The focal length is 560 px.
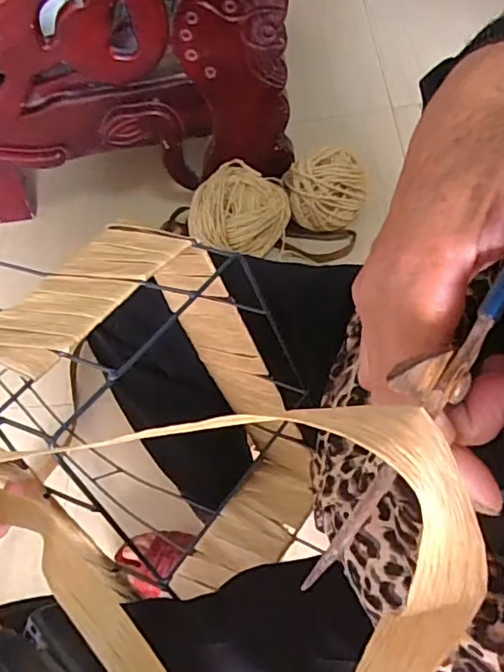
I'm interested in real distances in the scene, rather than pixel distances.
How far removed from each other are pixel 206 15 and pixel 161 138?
235 millimetres

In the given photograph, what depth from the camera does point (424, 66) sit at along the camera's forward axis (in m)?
1.72

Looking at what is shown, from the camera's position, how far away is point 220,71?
0.87 meters

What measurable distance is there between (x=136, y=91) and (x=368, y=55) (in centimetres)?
95.8

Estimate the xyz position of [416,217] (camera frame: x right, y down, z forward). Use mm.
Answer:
(56, -41, 197)

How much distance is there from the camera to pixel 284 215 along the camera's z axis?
971 millimetres

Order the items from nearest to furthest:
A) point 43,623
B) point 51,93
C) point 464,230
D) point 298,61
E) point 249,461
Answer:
point 464,230, point 43,623, point 249,461, point 51,93, point 298,61

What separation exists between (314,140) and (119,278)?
897 millimetres

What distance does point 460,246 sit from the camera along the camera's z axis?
18.5cm

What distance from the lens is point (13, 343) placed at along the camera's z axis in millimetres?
380

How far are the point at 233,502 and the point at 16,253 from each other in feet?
2.73

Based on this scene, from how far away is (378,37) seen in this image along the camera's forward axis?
162.2cm

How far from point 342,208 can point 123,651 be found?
0.83 metres

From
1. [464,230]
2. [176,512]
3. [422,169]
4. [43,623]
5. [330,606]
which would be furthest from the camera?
[176,512]

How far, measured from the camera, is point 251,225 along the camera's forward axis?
93.7cm

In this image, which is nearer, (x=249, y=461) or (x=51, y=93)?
(x=249, y=461)

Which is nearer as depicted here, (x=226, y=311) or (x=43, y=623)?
(x=43, y=623)

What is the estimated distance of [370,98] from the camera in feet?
5.40

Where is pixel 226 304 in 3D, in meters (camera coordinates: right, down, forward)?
(-0.022, -0.027, 0.463)

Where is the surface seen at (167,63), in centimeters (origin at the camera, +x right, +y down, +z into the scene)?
(-13.7, -43.9, 87.4)

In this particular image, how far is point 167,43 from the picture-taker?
2.757ft

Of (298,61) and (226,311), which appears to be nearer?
(226,311)

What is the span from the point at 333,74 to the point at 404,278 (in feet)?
5.14
